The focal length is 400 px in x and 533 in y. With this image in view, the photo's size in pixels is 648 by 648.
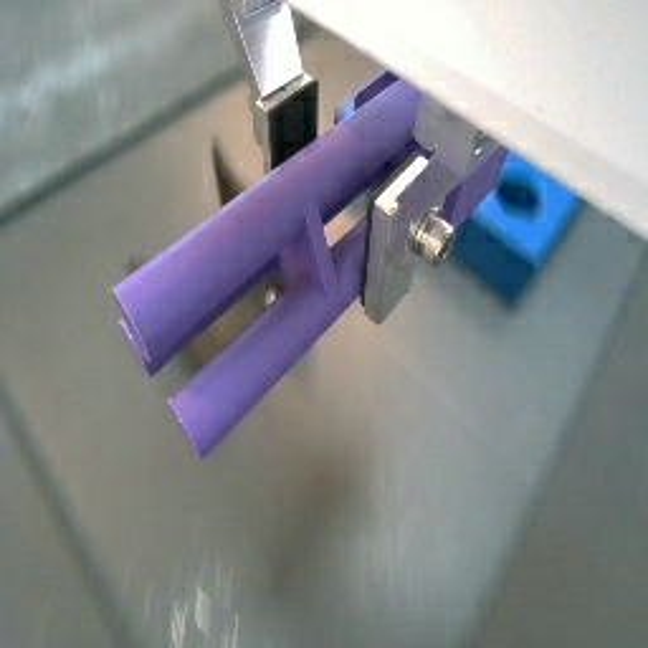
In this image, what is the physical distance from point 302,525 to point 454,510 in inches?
4.26

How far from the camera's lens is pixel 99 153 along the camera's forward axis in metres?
0.446

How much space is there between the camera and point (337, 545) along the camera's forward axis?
0.878 feet

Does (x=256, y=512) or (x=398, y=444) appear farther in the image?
(x=398, y=444)

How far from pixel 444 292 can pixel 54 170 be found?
419 millimetres

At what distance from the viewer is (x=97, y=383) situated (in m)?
0.320

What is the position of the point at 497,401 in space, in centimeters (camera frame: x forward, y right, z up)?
(32.0, 14.7, -4.7)

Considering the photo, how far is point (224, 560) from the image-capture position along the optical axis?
0.859 ft

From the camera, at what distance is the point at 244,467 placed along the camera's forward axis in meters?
0.291

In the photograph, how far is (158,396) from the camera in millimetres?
316

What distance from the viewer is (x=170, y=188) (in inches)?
16.89

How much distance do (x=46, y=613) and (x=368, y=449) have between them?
213 mm

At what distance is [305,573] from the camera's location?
0.259 m

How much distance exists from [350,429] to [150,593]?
16.0cm

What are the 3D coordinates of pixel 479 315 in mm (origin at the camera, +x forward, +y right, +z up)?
(359, 149, 6)

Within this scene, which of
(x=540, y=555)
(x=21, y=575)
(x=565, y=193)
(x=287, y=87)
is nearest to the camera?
(x=287, y=87)

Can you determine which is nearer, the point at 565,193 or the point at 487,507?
the point at 487,507

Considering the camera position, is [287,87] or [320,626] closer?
[287,87]

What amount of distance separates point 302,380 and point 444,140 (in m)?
0.241

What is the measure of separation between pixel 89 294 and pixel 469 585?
359 millimetres

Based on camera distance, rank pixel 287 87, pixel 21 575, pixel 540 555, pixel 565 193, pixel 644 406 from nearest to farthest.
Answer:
pixel 287 87, pixel 21 575, pixel 540 555, pixel 644 406, pixel 565 193

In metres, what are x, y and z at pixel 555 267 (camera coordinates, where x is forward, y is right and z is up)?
(0.389, 0.237, 0.042)

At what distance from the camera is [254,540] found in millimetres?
268
